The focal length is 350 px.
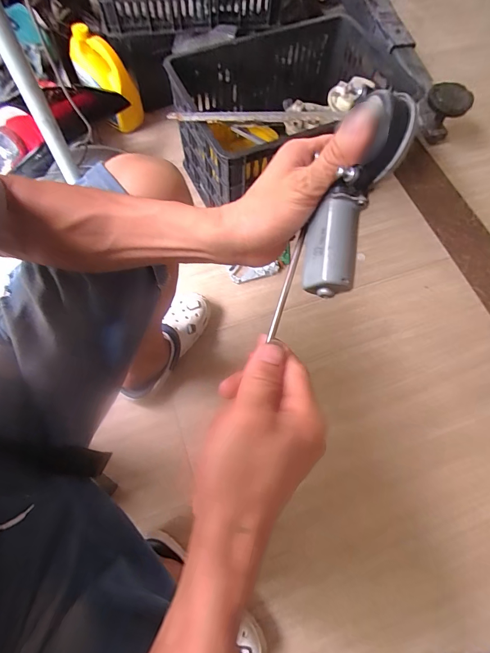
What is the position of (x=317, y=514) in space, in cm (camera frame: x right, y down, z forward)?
(14.3, 37.0, 68.7)

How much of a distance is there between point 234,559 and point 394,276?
0.842 m

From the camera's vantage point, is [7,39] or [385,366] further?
[385,366]

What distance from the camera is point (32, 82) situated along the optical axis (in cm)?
64.2

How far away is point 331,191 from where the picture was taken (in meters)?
0.247

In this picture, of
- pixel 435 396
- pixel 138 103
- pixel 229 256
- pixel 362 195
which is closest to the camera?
pixel 362 195

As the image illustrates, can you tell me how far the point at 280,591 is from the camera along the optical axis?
63.4 cm

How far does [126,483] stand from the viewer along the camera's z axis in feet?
2.217

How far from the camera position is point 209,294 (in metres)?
0.849

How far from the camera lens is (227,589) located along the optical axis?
0.606 ft

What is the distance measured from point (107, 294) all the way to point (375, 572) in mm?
676

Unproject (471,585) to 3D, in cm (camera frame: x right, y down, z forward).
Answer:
(41.0, 46.9, 63.2)

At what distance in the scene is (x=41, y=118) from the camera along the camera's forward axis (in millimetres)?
696

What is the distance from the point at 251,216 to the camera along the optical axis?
0.880ft

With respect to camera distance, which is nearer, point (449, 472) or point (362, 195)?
point (362, 195)

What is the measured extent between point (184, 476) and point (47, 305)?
0.453 metres

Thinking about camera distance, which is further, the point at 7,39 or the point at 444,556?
the point at 444,556

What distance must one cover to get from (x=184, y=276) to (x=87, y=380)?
0.503 meters

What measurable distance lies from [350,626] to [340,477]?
23.9cm

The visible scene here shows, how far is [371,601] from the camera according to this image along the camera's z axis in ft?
2.044

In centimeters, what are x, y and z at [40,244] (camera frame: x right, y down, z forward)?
(-19.4, -7.8, 33.2)

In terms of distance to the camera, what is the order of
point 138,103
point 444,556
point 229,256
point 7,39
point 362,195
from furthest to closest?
1. point 138,103
2. point 444,556
3. point 7,39
4. point 229,256
5. point 362,195

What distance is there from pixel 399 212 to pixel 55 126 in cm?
86.5
